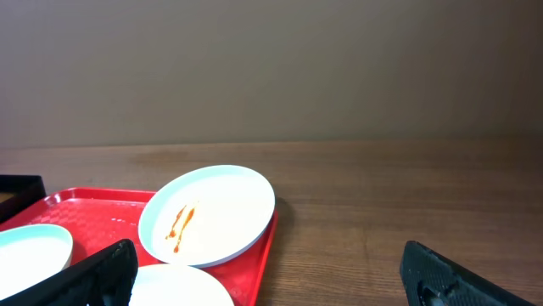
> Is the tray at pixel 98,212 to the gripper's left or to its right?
left
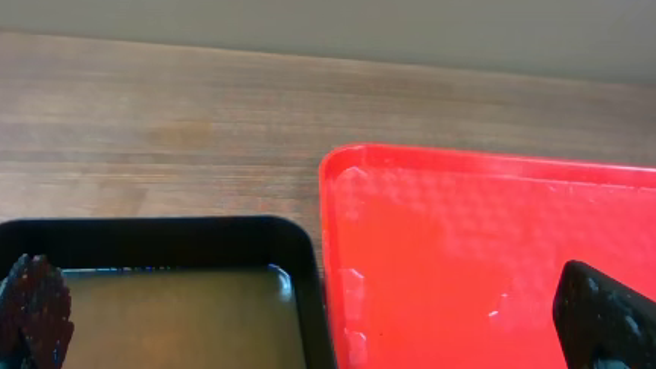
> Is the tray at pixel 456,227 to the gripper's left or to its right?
right
